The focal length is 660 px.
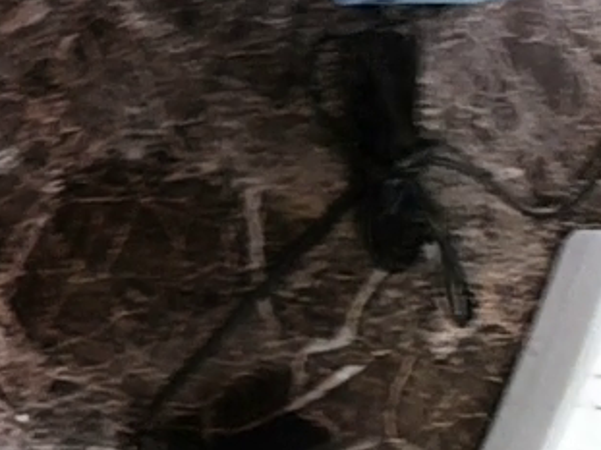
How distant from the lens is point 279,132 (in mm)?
168

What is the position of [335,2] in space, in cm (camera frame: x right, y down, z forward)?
(0.9, -6.0, 17.1)

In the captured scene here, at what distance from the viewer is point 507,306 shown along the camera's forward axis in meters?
0.202

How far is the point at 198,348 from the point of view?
0.164 metres

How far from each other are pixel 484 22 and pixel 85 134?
121 mm

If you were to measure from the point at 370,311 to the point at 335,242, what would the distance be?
2.3 cm

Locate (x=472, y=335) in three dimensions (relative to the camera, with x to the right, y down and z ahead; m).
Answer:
(0.053, 0.034, 0.198)

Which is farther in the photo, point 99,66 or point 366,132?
point 366,132

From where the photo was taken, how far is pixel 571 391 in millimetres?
178

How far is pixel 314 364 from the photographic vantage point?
177 millimetres

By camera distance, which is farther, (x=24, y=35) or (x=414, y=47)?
(x=414, y=47)

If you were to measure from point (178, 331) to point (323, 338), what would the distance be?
4.0 centimetres

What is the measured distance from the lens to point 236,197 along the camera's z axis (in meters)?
0.165

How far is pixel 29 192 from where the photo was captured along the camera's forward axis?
5.72 inches

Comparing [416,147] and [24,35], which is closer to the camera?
[24,35]

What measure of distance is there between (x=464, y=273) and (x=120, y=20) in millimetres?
120

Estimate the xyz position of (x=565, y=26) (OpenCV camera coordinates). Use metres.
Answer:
(0.089, -0.067, 0.205)

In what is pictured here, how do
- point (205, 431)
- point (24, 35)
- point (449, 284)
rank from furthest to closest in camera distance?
point (449, 284) → point (205, 431) → point (24, 35)

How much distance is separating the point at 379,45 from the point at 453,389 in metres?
0.105

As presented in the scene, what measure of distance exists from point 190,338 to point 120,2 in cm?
8.4

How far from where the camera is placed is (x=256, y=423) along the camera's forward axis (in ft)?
0.563

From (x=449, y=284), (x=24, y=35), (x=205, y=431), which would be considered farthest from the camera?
(x=449, y=284)

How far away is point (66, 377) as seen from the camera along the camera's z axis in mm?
151
